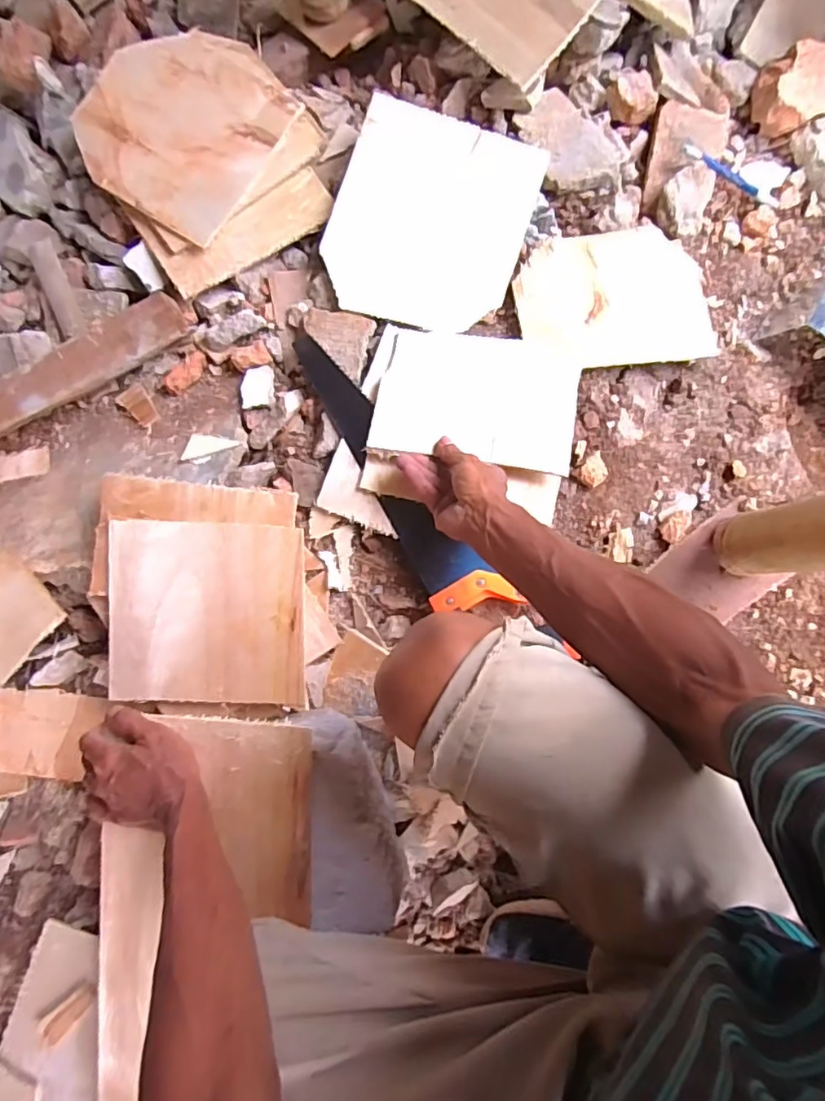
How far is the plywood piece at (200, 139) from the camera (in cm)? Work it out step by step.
Opposite edges: (111, 57), (283, 171)
True size: about 24.8 cm
Size in the image = sqrt((283 - 111)^2 + (171 - 57)^2) = 206 px
Focal length: about 570 px
Distance = focal length * true size / size in the image = 570 * 24.8 / 206 = 68.6 cm
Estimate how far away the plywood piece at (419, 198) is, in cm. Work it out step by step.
Opposite edges: (465, 122), (393, 322)
True size: about 25.0 cm
Size in the image = sqrt((465 - 393)^2 + (322 - 122)^2) = 213 px
Distance = focal length * true size / size in the image = 570 * 25.0 / 213 = 66.9 cm
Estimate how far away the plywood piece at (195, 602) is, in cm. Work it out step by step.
Opposite edges: (108, 613), (302, 613)
True size: about 20.9 cm
Size in the image = 302 - 108 = 194 px
Distance = focal length * true size / size in the image = 570 * 20.9 / 194 = 61.4 cm
